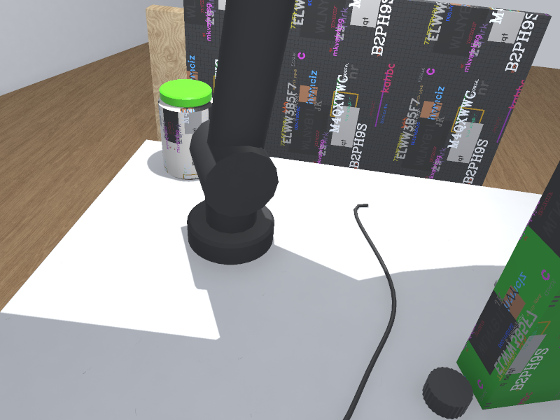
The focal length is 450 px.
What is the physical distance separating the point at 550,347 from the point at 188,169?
521 millimetres

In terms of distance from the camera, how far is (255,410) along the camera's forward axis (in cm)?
41.2

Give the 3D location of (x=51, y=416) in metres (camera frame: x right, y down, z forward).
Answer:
(-0.201, 0.182, 0.393)

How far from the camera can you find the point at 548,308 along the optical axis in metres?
0.344

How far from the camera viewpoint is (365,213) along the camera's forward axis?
2.225ft

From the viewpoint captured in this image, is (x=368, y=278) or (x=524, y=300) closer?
(x=524, y=300)

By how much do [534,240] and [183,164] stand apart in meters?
0.495

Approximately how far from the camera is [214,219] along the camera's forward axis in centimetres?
55.5

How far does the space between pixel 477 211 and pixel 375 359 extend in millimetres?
359

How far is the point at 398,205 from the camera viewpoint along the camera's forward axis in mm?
702

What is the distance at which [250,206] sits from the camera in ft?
1.723

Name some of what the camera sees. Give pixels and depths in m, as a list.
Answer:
- jar [181,122]: 0.649 m
- cap [447,393]: 0.419 m

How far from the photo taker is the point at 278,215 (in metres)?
0.656

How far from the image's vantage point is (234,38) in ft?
1.420

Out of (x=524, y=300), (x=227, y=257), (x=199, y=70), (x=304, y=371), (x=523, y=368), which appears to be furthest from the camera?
(x=199, y=70)

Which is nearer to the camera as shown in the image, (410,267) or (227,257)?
(227,257)

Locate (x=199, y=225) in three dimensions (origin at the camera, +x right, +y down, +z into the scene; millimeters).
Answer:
(-103, 20, 568)

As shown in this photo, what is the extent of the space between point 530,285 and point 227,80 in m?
0.334
